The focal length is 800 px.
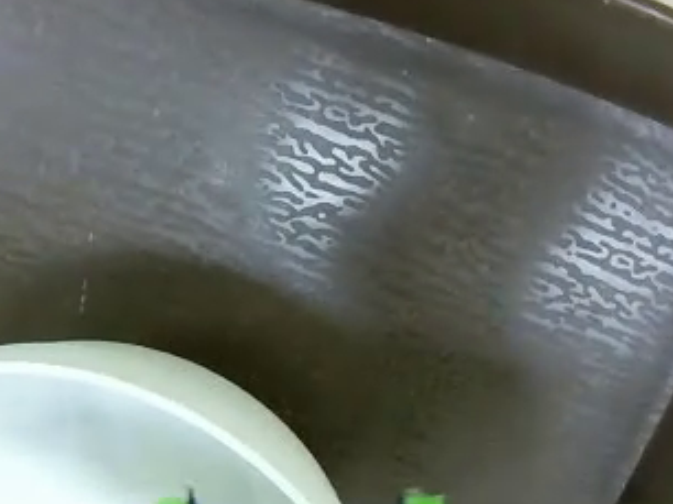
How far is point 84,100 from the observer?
0.165m

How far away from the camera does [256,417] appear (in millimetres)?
137

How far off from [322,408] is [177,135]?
68 mm

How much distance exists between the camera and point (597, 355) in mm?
167

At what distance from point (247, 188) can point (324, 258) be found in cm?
2.2

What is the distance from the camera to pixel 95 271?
17.5 cm

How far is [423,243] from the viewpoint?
0.165m

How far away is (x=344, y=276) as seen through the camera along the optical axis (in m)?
0.169

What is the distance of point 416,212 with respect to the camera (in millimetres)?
164

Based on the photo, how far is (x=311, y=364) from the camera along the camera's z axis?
175 millimetres

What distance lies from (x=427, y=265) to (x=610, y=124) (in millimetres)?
48

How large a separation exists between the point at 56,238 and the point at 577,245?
0.375 ft

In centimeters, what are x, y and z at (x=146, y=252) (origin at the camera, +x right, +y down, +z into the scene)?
(-4.2, 0.0, 17.3)

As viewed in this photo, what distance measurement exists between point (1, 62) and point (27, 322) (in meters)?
0.062

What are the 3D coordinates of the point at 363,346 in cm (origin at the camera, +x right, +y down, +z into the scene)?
(0.6, 2.0, 17.3)

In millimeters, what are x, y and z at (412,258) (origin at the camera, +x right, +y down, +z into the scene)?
(16, 1, 166)

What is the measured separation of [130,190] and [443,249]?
0.068 metres

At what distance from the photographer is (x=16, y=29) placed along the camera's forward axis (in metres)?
0.162
